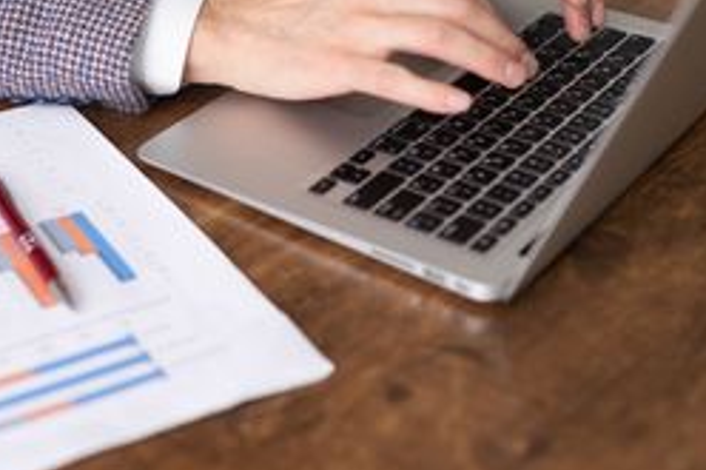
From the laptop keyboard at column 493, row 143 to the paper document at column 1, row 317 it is 0.297 m.
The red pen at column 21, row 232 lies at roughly 1.178 m from the camera.
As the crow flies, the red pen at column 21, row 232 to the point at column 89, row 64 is 0.144 m.
